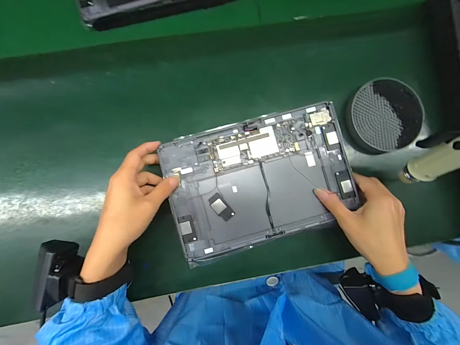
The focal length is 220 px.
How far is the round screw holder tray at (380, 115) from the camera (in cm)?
33.9
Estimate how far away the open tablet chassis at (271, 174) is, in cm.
30.9
